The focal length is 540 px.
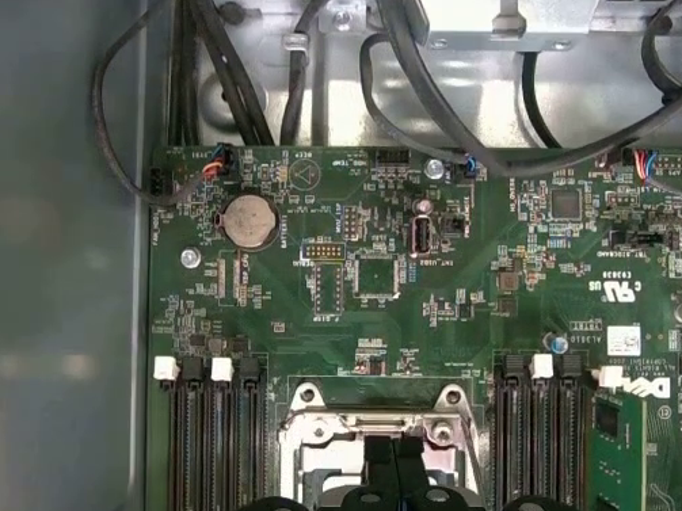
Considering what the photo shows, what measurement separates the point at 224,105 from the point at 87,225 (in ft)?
0.27

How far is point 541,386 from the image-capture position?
0.643 feet

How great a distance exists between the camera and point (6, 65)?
13.1 centimetres

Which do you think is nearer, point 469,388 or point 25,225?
point 25,225

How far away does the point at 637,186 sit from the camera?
0.672 ft

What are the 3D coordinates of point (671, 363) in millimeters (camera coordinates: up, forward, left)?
(-42, 202, -128)

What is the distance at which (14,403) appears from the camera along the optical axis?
13.7 cm

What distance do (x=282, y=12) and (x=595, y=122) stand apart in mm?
140

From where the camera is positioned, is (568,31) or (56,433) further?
(56,433)

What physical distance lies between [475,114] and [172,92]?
12.6cm

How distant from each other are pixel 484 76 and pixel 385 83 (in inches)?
1.63

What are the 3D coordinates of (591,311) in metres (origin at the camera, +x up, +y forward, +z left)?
(-0.022, 0.204, -0.097)

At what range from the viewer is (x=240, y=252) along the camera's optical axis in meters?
0.21

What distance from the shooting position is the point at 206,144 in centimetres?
22.9

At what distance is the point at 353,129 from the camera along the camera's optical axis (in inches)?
8.84

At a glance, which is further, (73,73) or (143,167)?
(143,167)

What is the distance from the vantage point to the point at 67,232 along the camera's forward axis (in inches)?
6.30

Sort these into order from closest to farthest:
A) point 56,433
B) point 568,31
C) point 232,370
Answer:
point 568,31
point 56,433
point 232,370

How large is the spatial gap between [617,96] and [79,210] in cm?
21.0

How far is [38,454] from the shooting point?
147 millimetres

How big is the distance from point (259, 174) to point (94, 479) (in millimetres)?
120

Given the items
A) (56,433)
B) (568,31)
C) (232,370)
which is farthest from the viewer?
(232,370)

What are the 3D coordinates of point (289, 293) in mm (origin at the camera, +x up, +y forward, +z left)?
(-15, 210, 20)
